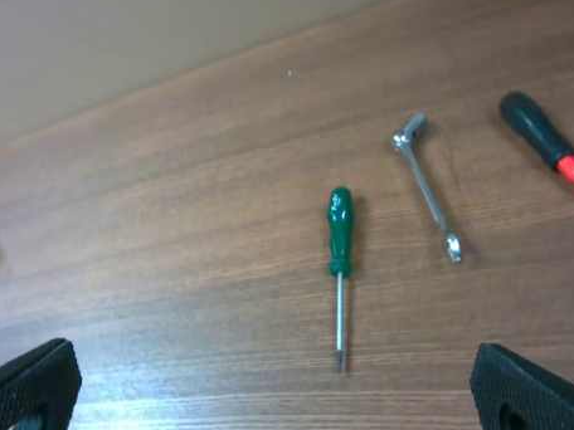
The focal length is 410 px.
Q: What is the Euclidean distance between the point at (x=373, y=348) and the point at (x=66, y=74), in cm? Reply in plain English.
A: 59.9 cm or so.
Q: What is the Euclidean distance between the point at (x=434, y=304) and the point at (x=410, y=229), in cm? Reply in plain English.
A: 5.9 cm or so.
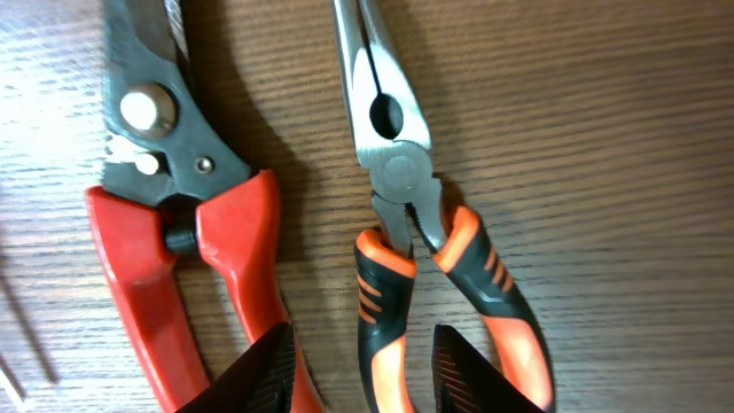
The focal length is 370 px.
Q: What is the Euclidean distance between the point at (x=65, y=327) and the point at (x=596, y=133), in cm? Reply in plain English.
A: 17.8 cm or so.
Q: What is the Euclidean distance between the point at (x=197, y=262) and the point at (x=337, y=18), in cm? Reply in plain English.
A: 8.2 cm or so.
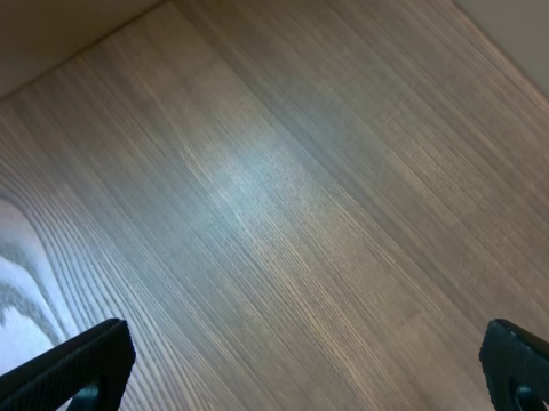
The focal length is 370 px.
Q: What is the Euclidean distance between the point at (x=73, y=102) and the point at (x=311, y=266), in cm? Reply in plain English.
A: 33.3 cm or so.
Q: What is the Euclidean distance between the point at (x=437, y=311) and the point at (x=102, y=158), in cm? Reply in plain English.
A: 40.1 cm or so.
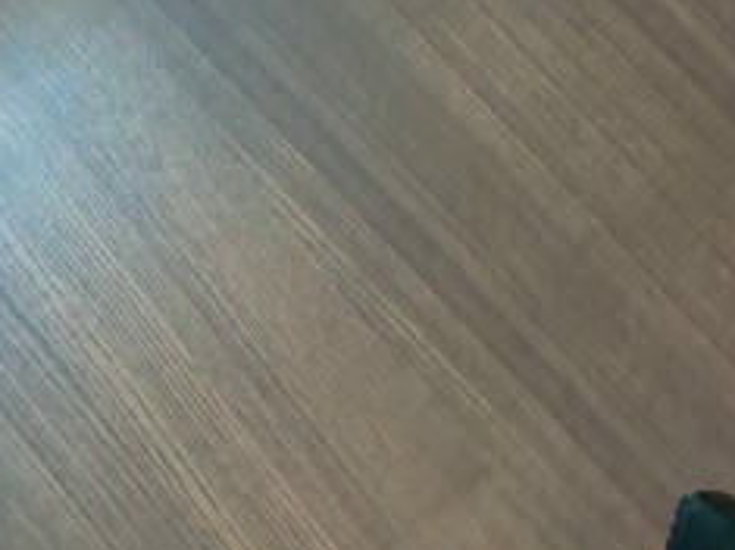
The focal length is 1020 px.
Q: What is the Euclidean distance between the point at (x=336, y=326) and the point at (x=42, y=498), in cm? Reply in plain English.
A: 12.9 cm or so.
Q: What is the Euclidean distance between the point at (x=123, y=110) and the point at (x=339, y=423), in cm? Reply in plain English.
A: 15.0 cm or so.
